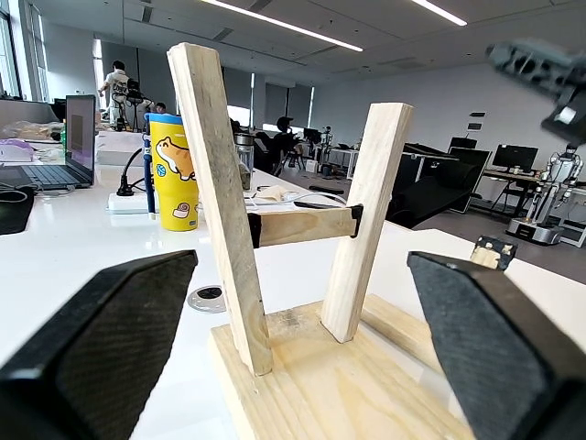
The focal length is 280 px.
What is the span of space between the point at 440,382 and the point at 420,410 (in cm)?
7.0

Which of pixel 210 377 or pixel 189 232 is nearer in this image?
pixel 210 377

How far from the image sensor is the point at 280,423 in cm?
17.9

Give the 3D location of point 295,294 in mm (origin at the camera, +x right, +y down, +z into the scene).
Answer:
(-5, 73, 369)

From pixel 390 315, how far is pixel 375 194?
0.15m

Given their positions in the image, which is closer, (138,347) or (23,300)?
(138,347)

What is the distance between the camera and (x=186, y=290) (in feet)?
0.29

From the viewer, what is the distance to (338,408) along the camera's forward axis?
194mm

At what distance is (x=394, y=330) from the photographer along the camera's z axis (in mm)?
292

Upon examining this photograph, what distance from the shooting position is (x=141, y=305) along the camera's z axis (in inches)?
2.63

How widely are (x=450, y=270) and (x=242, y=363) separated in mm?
192

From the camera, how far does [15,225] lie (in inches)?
18.73

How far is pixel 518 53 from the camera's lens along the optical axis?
204 mm

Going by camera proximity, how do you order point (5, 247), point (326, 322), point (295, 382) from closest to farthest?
point (295, 382), point (326, 322), point (5, 247)

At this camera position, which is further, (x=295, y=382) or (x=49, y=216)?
(x=49, y=216)

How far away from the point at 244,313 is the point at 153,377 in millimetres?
122

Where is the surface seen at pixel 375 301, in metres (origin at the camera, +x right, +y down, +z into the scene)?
(0.093, 0.074, 0.336)

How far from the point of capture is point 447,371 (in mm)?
74

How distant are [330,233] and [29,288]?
1.158 ft

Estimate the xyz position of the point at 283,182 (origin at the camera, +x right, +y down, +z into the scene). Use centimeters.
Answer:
(-6.8, -25.1, 121.9)

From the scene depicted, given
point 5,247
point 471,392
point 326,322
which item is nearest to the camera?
point 471,392

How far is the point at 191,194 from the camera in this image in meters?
0.53

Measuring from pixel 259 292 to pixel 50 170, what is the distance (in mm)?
996
